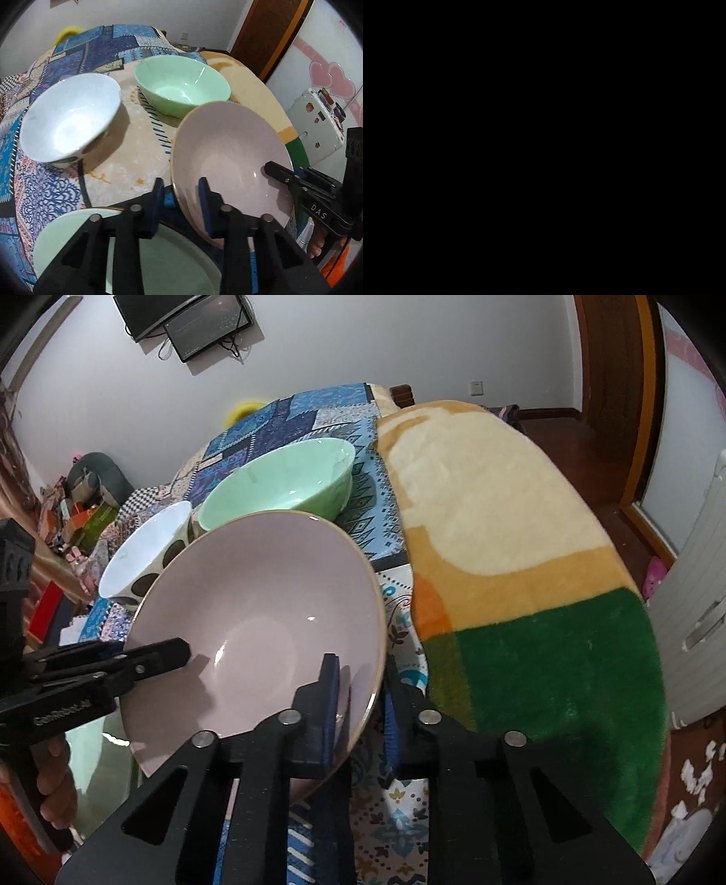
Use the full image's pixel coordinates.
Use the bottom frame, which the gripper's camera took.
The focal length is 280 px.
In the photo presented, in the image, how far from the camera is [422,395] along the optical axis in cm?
121.7

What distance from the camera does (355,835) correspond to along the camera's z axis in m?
0.088

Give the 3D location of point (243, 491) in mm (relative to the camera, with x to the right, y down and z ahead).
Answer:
(-113, -107, 255)

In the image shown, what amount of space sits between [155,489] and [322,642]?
3.546 ft

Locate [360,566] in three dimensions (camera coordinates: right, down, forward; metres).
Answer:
(0.002, -0.013, 0.120)

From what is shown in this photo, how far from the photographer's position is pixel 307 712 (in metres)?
0.080

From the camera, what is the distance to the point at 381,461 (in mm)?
238

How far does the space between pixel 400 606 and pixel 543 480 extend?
0.443 ft

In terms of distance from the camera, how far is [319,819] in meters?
0.096

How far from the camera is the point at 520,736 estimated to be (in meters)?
0.063

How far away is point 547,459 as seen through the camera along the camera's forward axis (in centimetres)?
15.7

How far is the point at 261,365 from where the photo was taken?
97.4 centimetres

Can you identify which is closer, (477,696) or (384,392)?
(477,696)

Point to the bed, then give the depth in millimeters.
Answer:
(521, 567), 130 millimeters

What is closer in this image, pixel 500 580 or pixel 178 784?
pixel 178 784

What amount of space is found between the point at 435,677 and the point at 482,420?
22.6 cm

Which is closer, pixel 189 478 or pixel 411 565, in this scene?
pixel 411 565

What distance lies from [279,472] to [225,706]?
0.224 meters
